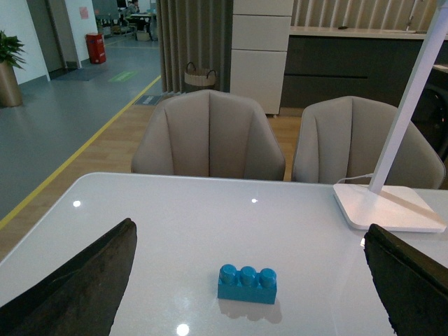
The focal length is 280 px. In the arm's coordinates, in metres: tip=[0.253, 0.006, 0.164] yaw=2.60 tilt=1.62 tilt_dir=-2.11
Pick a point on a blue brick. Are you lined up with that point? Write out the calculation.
Blue brick: at (246, 283)
Going straight down, the gripper lands: below the picture
Error right in the picture ~ 0.036 m
Error up in the picture ~ 0.232 m
Picture right, in the arm's axes = (cos(yaw), sin(yaw)) = (cos(2.60), sin(2.60)) = (-0.857, 0.516)
Picture up, in the arm's axes = (-sin(yaw), cos(yaw)) = (-0.516, -0.857)
Move = error right * picture right + error up * picture up = 0.036 * (-0.857, 0.516) + 0.232 * (-0.516, -0.857) = (-0.151, -0.180) m
Goal = tip + move = (0.253, 0.006) + (-0.151, -0.180) = (0.102, -0.174) m
Distance to move = sqrt((-0.151)**2 + (-0.180)**2) = 0.235 m
Lined up (within 0.02 m)? 0.235 >= 0.02, so no
